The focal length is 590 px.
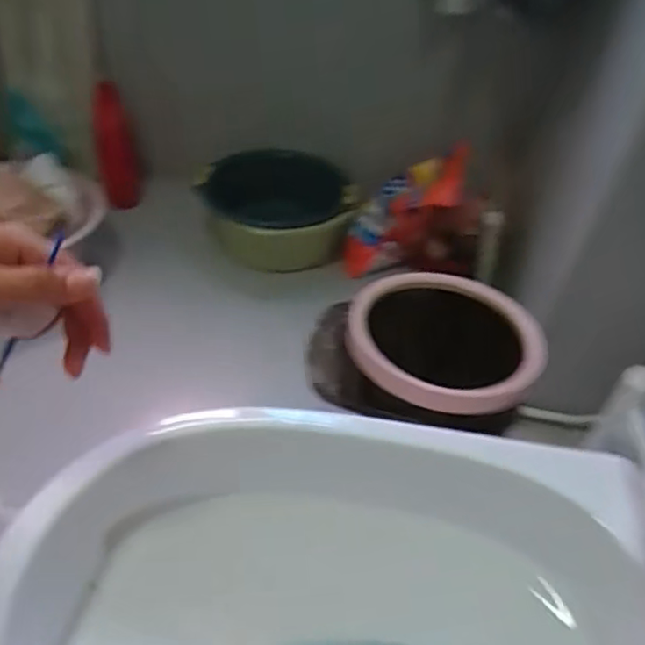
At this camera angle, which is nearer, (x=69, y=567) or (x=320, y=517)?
(x=69, y=567)

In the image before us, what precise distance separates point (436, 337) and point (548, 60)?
0.718 metres

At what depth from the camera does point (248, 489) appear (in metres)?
0.508

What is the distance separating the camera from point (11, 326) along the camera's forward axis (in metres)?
0.337

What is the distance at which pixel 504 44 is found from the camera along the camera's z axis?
1262 mm

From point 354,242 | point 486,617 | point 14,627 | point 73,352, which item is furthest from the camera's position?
point 354,242

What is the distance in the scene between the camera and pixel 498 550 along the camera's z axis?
0.501m

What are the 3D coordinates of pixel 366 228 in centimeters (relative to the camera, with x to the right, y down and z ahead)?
(9.7, -20.9, 136.0)

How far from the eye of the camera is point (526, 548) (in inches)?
19.33

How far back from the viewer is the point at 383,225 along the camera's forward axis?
1.351 metres

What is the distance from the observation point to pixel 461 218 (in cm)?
132.8

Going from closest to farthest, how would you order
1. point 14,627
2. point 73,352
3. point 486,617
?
point 73,352 < point 14,627 < point 486,617

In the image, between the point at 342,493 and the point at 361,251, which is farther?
the point at 361,251

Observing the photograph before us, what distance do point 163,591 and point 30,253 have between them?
1.015ft

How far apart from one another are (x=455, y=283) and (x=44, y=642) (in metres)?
0.696

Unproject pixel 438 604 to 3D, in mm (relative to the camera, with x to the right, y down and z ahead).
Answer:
(103, 251, 513)

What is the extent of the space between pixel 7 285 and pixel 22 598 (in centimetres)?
25.7

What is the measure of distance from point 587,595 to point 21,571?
43.7 centimetres

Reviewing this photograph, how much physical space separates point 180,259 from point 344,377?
0.766 metres

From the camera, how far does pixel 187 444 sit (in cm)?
47.4

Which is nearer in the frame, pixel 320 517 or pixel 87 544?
pixel 87 544

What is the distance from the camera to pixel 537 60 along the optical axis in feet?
4.296

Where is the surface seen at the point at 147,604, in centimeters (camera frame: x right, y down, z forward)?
(-14.6, 23.6, 47.2)
